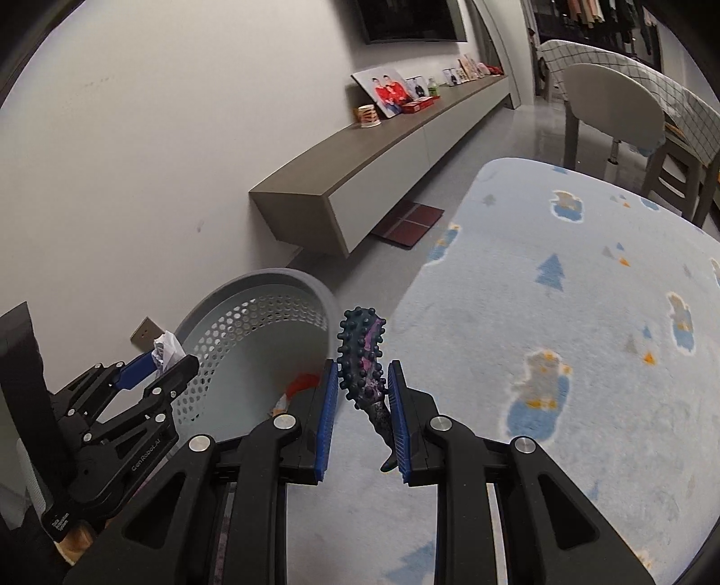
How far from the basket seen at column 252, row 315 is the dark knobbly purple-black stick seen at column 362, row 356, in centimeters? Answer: 30.9
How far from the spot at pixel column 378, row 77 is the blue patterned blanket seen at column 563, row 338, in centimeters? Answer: 119.0
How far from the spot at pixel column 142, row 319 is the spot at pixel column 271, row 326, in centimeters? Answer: 50.2
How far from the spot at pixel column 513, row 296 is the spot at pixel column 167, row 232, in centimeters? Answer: 76.9
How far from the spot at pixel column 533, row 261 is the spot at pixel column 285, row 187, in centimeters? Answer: 62.8
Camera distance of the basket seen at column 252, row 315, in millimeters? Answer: 383
